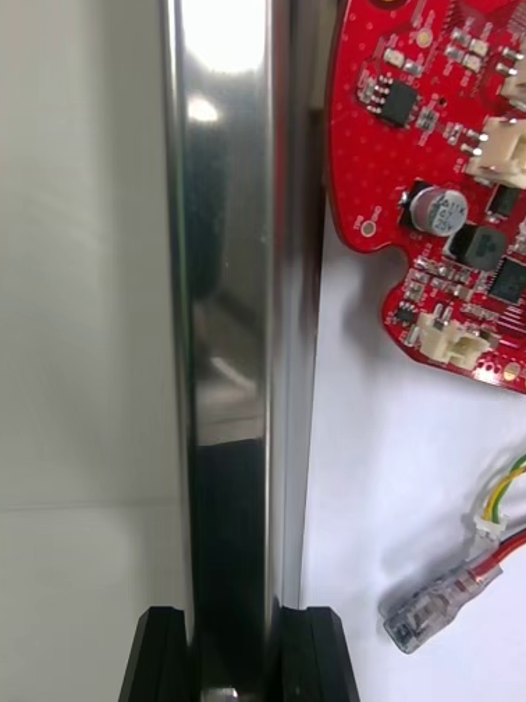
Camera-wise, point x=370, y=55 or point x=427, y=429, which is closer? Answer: Point x=370, y=55
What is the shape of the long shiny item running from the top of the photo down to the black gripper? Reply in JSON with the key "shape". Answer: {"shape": "long straight bar"}
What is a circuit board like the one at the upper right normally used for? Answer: It holds electronic components and connects them electrically so a device can work.
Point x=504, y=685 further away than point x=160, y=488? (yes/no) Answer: Yes
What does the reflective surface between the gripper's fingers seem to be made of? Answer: Shiny, polished metal
